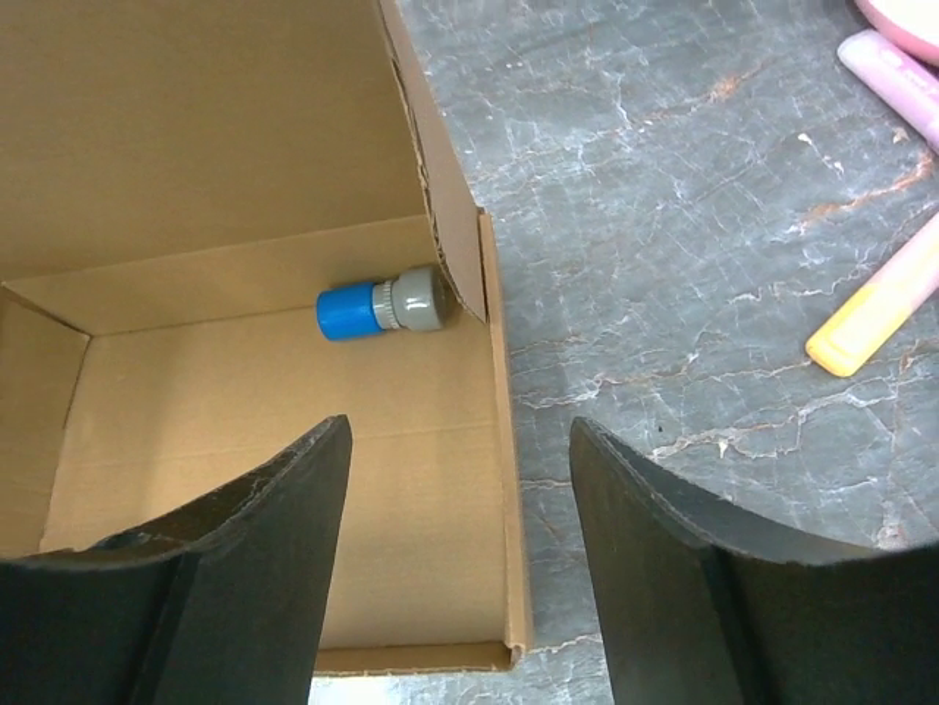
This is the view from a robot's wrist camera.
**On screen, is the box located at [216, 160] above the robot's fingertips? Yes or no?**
Yes.

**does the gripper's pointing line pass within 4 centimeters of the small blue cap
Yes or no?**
No.

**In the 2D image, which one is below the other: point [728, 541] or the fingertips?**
Point [728, 541].

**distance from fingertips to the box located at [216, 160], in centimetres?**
14.3 centimeters.

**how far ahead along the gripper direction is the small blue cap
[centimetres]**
Approx. 12.8 centimeters.

